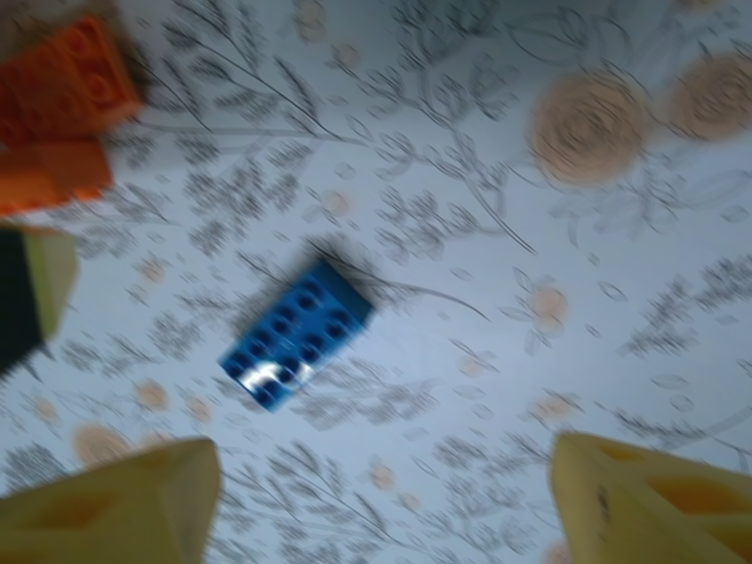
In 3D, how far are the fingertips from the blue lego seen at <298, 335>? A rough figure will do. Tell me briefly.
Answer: Measured from the fingertips, the blue lego seen at <298, 335> is 10 cm away.
